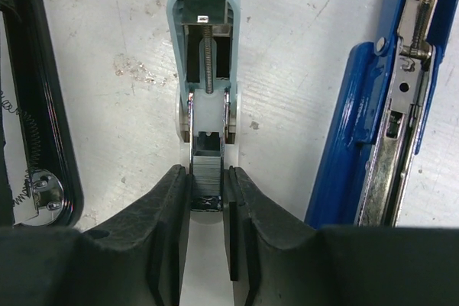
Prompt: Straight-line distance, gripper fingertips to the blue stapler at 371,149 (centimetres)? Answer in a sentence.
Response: Measured at the fingertips, my distance to the blue stapler at 371,149 is 7 centimeters.

